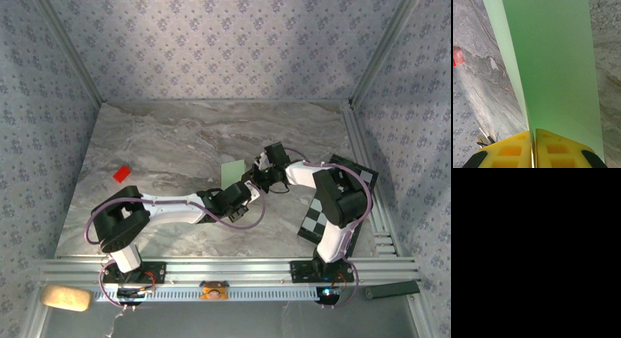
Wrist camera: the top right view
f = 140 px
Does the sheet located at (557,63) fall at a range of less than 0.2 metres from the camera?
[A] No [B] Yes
[B] Yes
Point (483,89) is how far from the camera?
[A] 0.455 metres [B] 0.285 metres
[B] 0.285 metres
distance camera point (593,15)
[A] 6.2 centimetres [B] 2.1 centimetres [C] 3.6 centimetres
[A] 6.2 centimetres
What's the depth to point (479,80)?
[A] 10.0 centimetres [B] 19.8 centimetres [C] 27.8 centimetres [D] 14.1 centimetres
[C] 27.8 centimetres
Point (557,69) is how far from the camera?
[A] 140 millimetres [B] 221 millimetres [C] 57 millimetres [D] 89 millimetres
[D] 89 millimetres
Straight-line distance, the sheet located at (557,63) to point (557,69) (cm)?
0.4 centimetres
